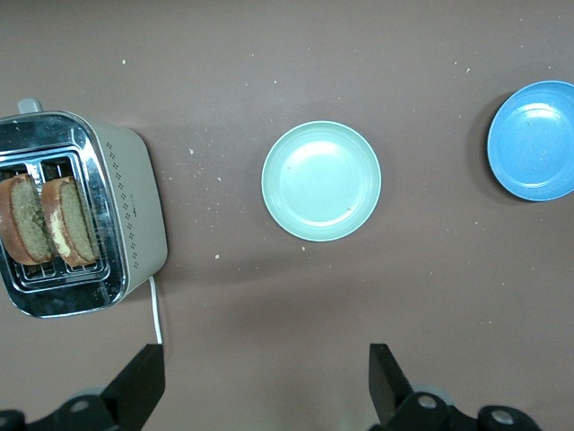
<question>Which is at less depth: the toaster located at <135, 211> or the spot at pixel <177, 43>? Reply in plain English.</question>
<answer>The toaster located at <135, 211>.</answer>
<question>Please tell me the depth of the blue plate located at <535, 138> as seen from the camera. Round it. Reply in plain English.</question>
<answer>Around 0.59 m.</answer>
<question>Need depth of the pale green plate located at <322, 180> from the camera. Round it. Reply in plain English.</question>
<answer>Roughly 0.59 m.</answer>
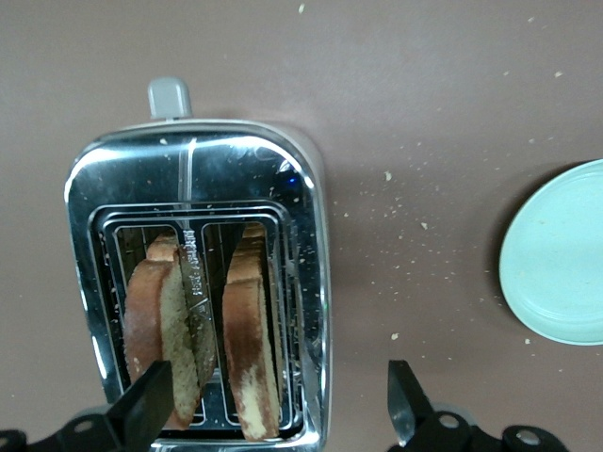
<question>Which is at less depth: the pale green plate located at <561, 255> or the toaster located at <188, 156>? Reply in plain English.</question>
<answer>The toaster.</answer>
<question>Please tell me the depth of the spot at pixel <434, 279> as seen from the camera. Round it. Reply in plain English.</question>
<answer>Around 0.40 m.</answer>
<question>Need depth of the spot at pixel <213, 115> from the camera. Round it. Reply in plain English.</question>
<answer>Roughly 0.36 m.</answer>
